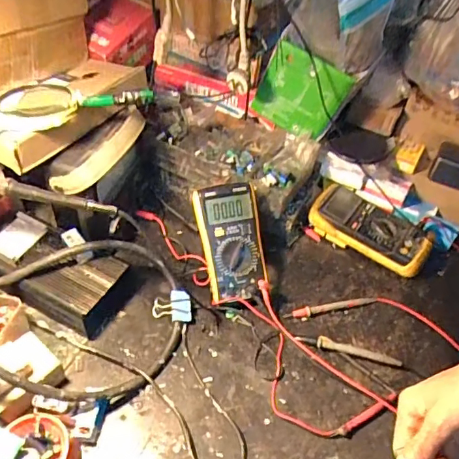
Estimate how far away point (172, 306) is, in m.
0.670
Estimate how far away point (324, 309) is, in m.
0.700
